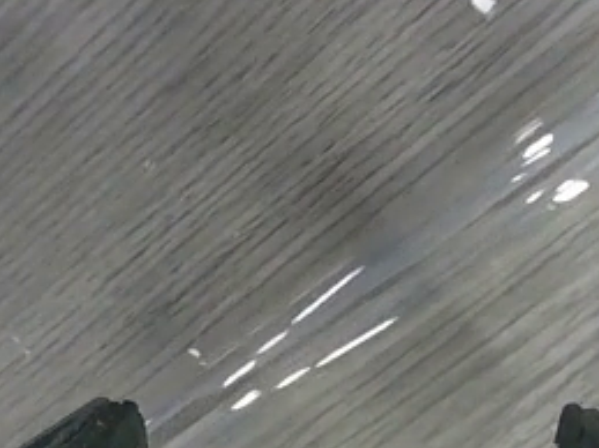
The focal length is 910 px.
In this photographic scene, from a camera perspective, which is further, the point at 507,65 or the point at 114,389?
the point at 114,389

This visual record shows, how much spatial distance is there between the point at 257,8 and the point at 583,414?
0.266ft

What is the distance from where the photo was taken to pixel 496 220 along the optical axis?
15.8 centimetres

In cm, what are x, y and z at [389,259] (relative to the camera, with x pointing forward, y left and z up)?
(16.2, -1.6, -0.7)

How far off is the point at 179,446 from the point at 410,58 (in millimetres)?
86

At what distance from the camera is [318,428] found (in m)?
0.174

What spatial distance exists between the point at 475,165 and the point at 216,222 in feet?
0.151

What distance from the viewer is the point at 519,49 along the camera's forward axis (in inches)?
5.85

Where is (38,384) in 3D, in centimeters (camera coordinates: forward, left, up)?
(17.3, 4.9, -3.0)

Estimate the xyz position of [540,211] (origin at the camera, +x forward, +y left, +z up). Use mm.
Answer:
(157, -42, 2)

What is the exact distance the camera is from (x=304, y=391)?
171 millimetres

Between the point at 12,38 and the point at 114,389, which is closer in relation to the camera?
the point at 12,38

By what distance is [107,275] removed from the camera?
0.542ft

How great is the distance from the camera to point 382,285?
163 mm

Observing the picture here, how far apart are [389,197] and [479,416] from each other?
0.157 ft

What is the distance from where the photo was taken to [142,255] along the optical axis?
164 mm

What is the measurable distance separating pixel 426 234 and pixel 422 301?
0.042ft

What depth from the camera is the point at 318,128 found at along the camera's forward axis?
0.155 metres

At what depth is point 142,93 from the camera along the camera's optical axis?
154 millimetres
